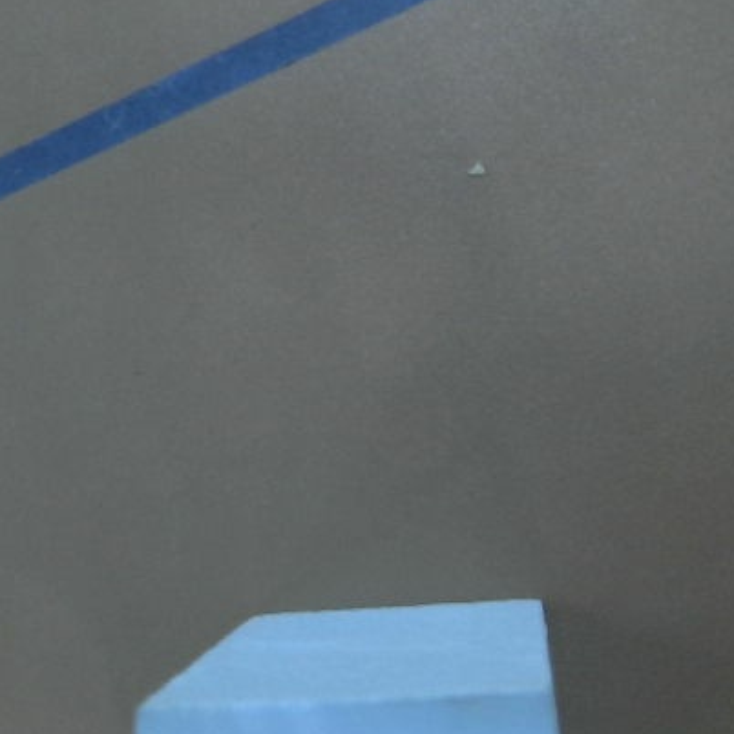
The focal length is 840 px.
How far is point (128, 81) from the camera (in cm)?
19.9
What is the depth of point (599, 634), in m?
0.165
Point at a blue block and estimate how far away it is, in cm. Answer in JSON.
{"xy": [439, 687], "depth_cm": 11.6}
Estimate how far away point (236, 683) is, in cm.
12.8
